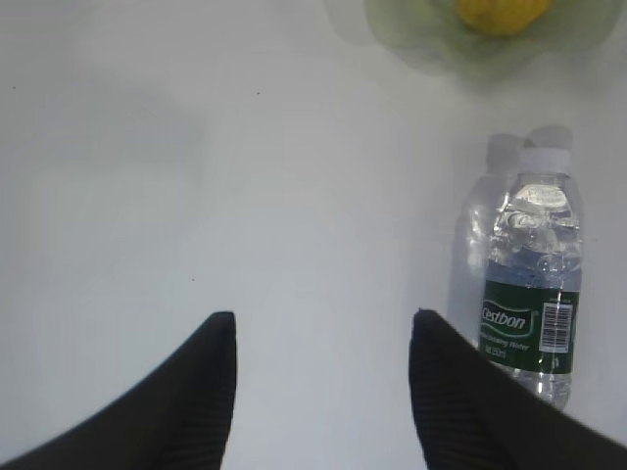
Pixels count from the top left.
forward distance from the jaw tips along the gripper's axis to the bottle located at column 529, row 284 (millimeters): 178
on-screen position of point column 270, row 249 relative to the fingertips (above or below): above
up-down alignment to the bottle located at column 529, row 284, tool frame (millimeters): down 80
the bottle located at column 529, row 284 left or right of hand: right
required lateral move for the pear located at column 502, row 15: right
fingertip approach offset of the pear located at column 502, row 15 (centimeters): 25.4
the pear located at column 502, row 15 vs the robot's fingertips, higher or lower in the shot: higher
